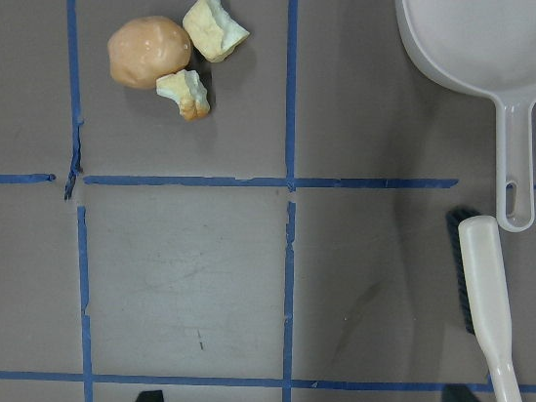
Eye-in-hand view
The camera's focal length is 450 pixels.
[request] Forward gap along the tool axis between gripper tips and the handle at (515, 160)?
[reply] approx. 27.7 centimeters
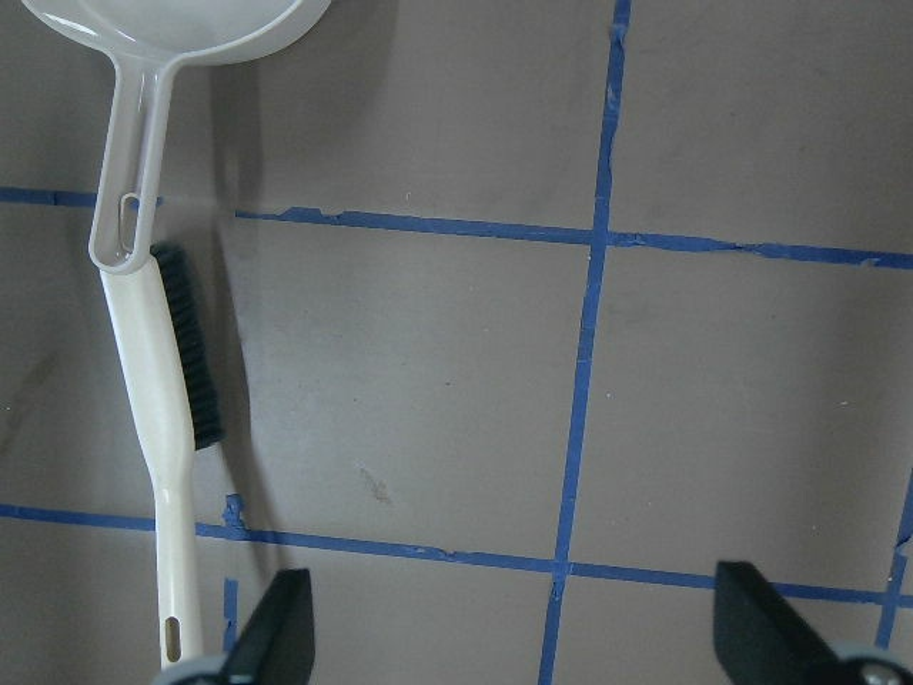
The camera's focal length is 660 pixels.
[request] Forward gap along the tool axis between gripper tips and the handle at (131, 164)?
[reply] approx. 24.0 centimeters
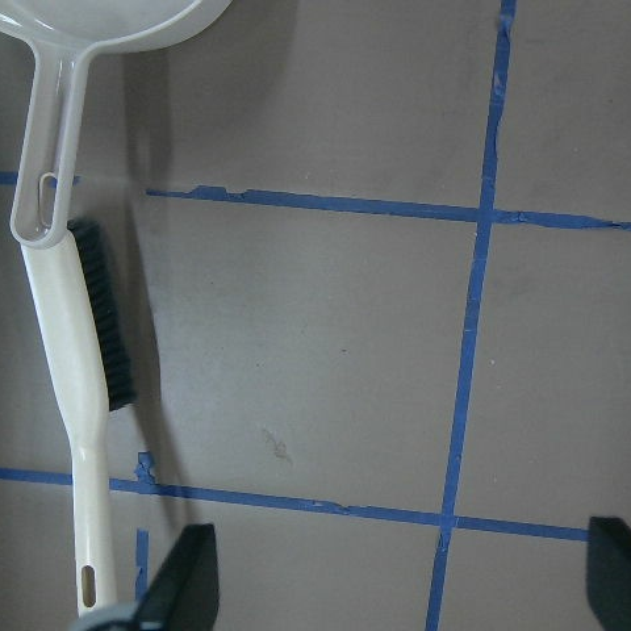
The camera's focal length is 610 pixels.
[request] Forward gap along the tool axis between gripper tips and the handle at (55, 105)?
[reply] approx. 23.9 centimeters
